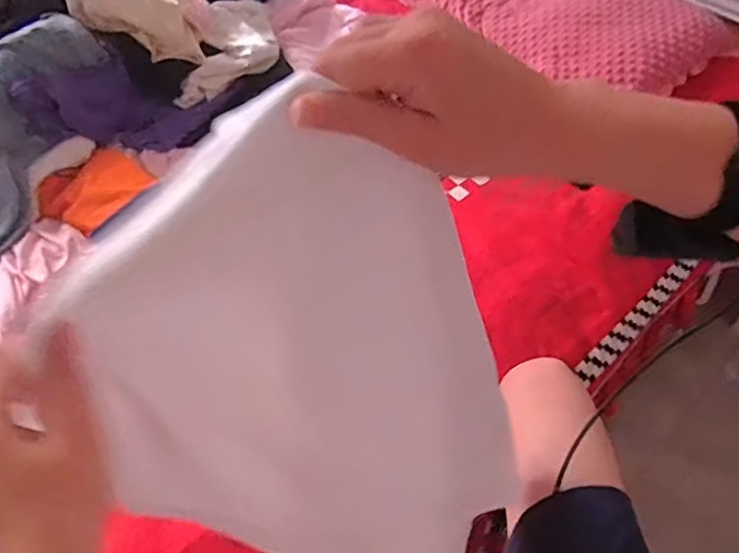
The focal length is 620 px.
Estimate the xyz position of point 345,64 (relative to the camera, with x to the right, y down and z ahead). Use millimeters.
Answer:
(-11, -96, 289)

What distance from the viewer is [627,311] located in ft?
2.970

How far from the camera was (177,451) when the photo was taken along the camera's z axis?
0.387 metres

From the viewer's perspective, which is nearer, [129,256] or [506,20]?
[129,256]

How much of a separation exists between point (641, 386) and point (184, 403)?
1.071m

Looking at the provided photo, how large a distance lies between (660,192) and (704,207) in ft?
0.073

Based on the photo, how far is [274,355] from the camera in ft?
1.191

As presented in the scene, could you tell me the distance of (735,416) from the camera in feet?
3.936

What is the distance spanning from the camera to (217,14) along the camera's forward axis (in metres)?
1.129

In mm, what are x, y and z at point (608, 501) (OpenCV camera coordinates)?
(225, 212, 569)

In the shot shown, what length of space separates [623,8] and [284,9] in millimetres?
660

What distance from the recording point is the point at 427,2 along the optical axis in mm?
1358

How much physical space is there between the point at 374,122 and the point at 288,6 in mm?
1081

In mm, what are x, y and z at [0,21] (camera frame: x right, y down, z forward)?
(-548, -379, 975)

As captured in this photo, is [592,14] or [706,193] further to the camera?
[592,14]

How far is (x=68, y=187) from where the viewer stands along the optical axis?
963mm

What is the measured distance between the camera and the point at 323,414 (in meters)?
0.377

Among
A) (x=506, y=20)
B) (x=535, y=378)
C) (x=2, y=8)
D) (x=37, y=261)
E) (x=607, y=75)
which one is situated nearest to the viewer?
(x=535, y=378)

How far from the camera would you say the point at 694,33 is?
3.728 feet

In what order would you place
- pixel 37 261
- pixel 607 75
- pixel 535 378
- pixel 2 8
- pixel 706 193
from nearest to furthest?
pixel 706 193 < pixel 535 378 < pixel 37 261 < pixel 2 8 < pixel 607 75

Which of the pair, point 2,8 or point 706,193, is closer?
point 706,193

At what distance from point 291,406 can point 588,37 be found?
1.057 metres

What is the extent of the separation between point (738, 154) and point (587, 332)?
610 millimetres
